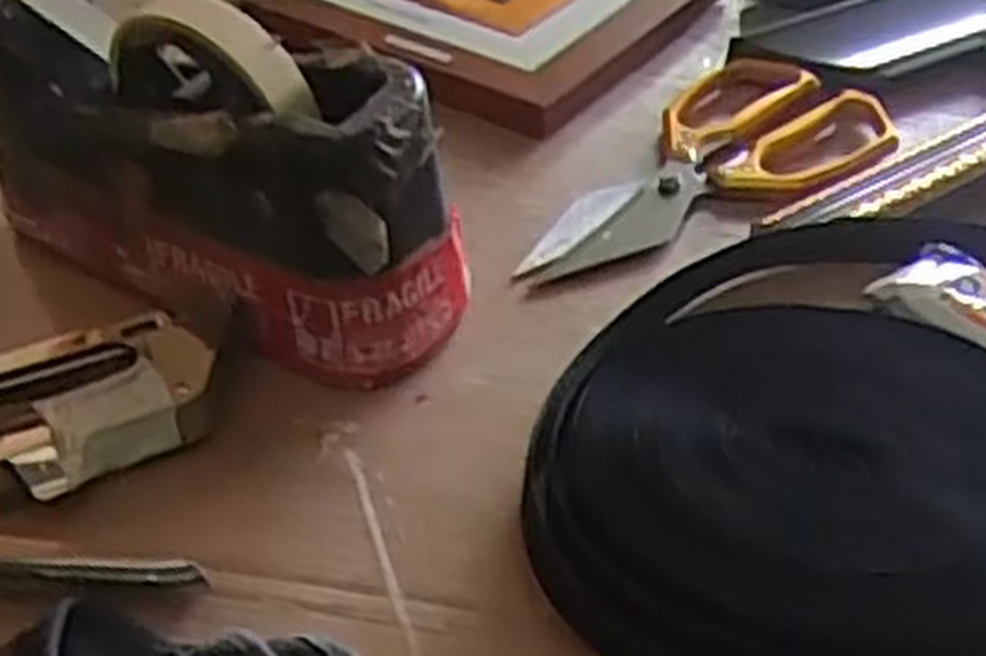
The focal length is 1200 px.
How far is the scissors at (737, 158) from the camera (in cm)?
59.3
